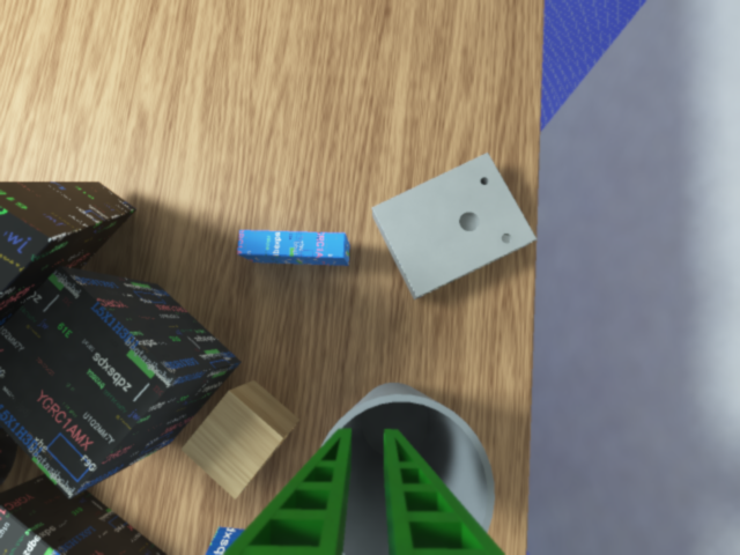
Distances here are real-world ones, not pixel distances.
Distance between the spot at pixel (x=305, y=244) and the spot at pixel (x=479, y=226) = 122 mm
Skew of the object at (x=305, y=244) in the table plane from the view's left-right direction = 2 deg
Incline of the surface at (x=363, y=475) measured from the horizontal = 84 deg
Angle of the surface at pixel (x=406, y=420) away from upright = 90 deg
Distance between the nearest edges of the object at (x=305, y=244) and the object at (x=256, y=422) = 89 mm
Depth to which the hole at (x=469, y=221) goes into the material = 7 mm
